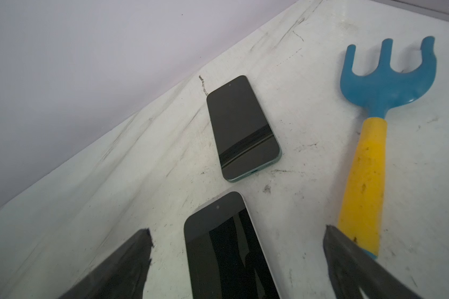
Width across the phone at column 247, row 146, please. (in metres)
0.070 metres, roughly.
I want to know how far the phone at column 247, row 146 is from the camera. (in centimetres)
Roughly 21.2 centimetres from the viewpoint.
